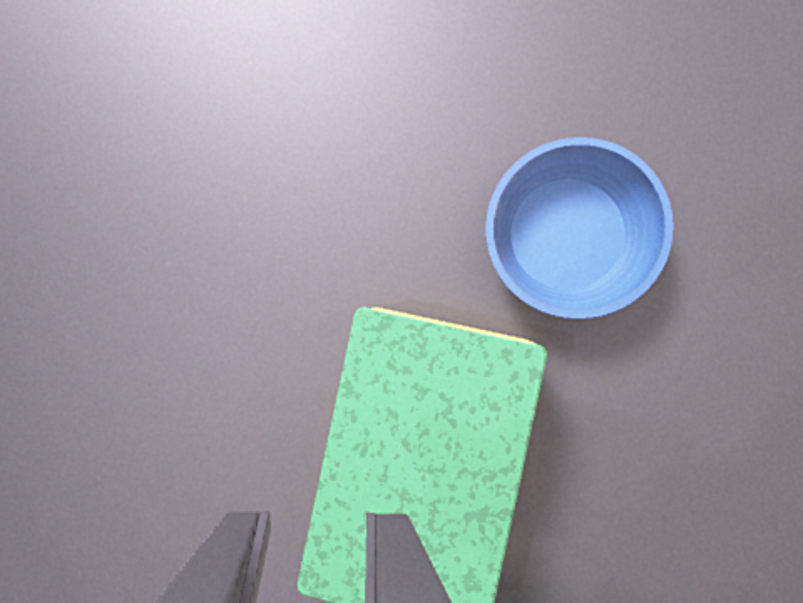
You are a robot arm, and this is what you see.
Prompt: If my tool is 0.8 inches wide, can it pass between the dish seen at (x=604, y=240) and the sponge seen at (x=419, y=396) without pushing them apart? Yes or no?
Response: No

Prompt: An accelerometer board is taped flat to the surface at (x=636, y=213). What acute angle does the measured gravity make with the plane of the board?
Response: 34°

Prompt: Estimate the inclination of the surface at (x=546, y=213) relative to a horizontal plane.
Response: 0°

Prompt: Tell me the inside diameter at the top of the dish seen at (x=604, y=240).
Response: 2.5 inches

